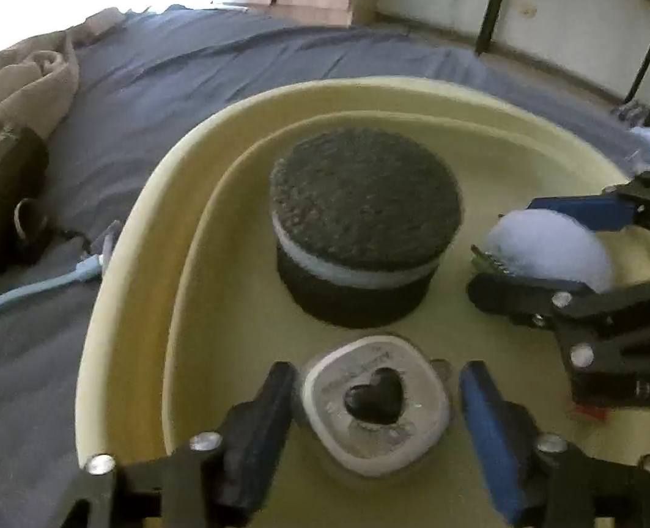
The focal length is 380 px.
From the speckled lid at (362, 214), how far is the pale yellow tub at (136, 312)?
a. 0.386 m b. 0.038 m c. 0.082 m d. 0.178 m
c.
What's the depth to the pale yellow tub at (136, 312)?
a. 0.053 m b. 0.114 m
b.
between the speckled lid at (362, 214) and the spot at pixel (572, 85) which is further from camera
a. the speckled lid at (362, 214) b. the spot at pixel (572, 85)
b.
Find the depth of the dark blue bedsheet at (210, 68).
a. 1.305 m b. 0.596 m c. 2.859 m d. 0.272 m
d.
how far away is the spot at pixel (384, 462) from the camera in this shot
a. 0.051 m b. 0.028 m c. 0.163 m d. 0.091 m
d.
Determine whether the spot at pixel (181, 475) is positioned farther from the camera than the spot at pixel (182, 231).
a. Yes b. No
b.
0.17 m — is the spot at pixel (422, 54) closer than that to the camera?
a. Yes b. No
b.
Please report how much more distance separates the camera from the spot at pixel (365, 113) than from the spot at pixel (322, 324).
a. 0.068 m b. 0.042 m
b.
